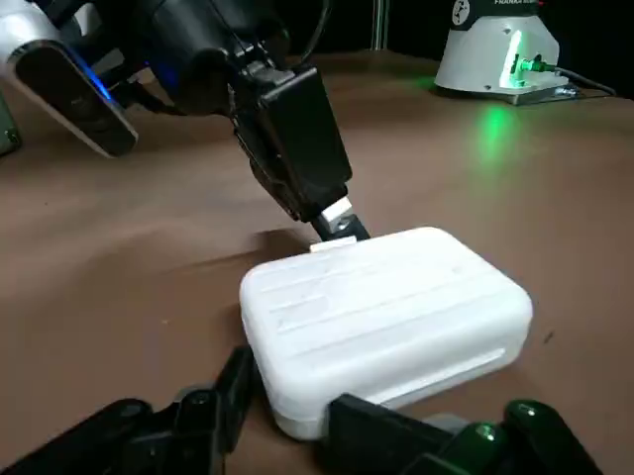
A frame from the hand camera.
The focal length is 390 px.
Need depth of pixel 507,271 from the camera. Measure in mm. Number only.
225
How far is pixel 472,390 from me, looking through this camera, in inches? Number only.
6.2
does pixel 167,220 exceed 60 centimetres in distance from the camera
no
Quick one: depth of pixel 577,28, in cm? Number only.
62.7
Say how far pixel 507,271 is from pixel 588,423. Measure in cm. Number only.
9.6
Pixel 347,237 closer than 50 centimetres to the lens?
yes
